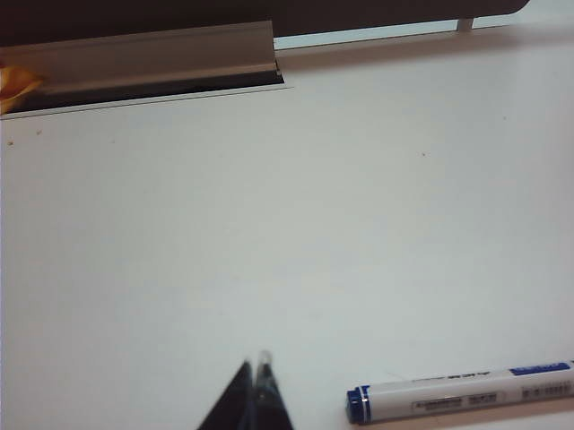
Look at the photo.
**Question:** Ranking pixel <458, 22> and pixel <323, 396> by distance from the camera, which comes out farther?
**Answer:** pixel <458, 22>

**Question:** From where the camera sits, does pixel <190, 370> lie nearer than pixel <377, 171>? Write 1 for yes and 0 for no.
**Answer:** 1

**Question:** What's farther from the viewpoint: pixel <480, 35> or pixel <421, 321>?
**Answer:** pixel <480, 35>

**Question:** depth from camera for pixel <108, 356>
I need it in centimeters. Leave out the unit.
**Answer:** 23.4

